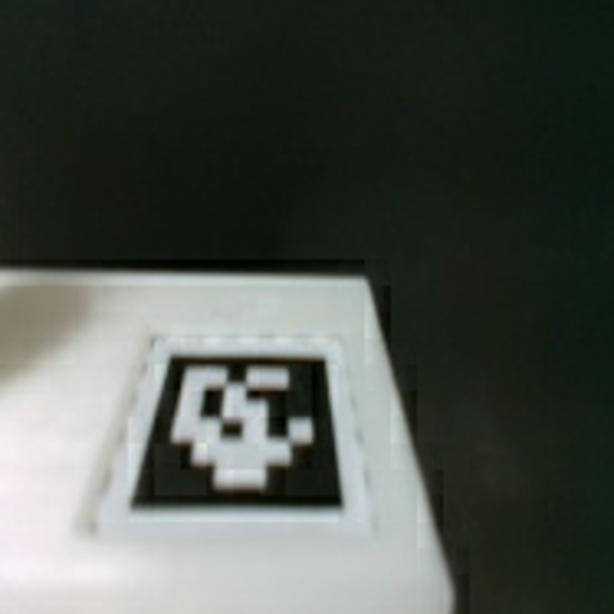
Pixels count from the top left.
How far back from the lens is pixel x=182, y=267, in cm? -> 13.5 cm.
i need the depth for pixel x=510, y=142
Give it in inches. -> 5.2 in.
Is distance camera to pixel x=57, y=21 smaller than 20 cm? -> Yep.
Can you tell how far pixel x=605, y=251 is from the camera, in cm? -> 13.7 cm.
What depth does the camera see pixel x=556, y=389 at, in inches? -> 5.7 in.
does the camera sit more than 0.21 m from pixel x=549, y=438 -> Nope.
